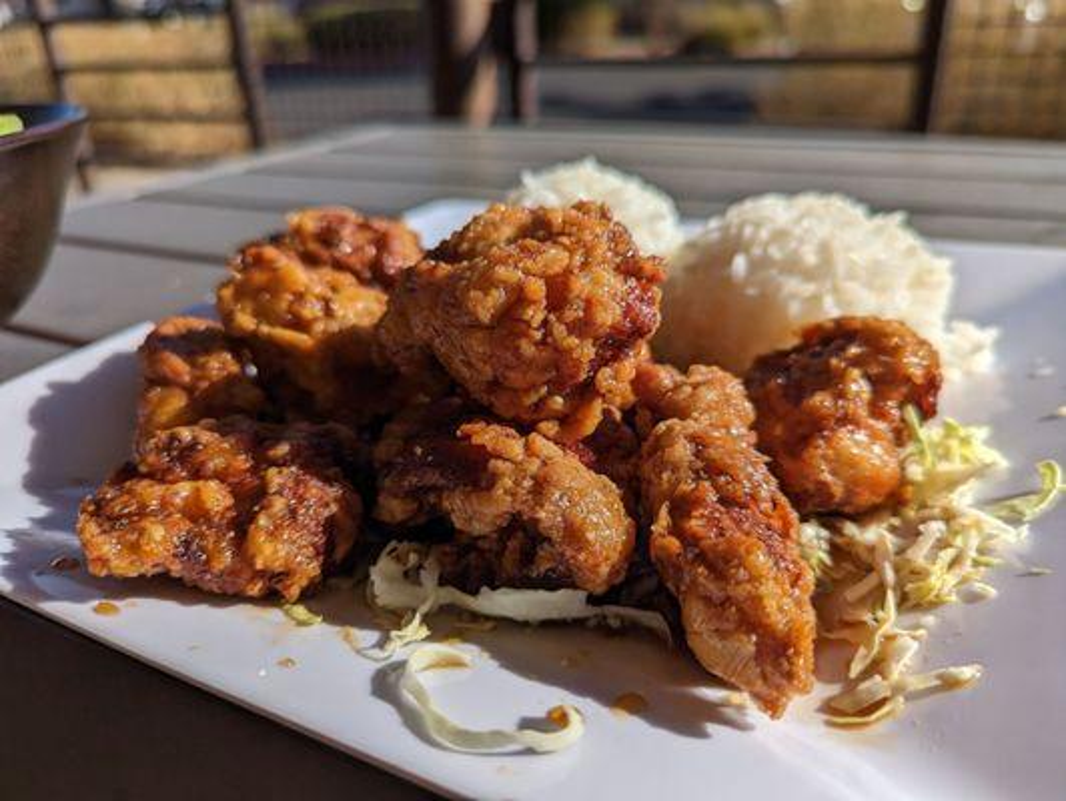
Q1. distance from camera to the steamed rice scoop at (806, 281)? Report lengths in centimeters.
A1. Around 34.3 centimetres

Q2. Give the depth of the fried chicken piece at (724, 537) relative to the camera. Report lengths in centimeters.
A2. Around 23.6 centimetres

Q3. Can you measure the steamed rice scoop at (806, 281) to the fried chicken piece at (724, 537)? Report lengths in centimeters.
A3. Around 12.5 centimetres

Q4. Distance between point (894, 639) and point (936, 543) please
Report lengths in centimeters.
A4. Around 2.8 centimetres

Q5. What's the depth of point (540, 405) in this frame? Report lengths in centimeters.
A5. Around 25.4 centimetres

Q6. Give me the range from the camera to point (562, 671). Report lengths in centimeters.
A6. Around 23.3 centimetres

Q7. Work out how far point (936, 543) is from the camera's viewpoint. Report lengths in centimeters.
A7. Around 25.7 centimetres

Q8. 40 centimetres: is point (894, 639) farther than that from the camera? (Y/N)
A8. N

